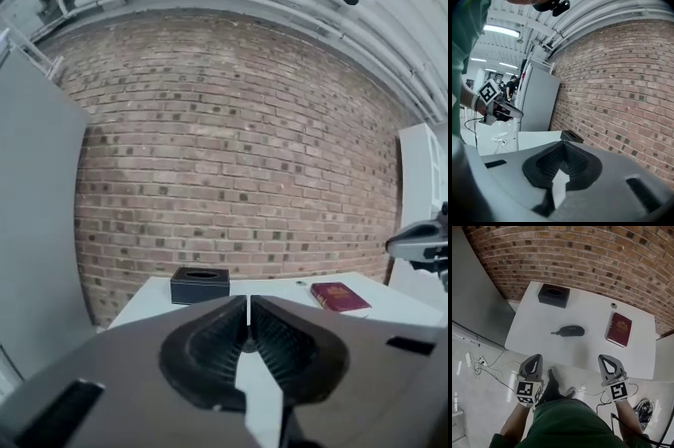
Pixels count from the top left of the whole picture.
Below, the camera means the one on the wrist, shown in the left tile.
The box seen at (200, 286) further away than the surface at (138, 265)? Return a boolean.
false
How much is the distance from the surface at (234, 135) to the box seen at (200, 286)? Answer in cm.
I get 65.3 cm.
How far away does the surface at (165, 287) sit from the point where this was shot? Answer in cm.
Somewhere near 62.4 cm.
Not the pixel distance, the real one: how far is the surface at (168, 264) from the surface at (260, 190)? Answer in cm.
Roughly 55.9 cm.
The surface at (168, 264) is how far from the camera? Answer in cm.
That's 70.8 cm.
